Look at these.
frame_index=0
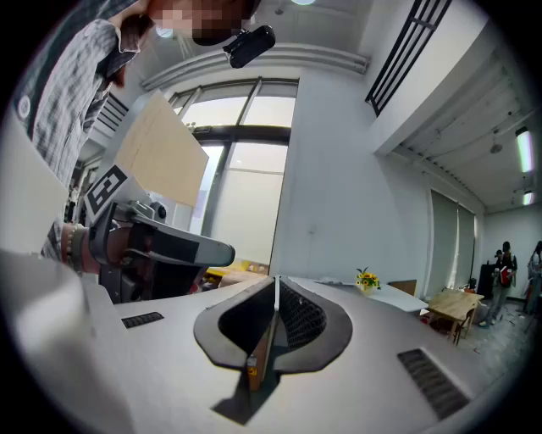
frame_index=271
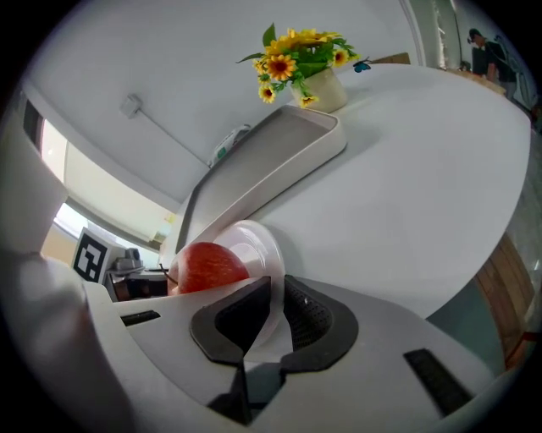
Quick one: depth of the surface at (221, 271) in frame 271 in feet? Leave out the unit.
0.4
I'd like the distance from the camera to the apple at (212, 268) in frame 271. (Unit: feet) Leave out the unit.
0.4
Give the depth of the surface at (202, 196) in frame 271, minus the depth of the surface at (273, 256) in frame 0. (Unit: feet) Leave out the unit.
-3.0
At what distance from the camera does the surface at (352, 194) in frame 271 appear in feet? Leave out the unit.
0.4
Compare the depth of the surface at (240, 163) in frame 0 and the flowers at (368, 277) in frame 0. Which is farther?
surface at (240, 163) in frame 0
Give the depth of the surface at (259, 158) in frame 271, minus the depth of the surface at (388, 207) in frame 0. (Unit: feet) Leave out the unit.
-3.5
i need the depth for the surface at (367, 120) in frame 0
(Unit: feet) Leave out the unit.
4.9
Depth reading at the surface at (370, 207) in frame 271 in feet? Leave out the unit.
0.3
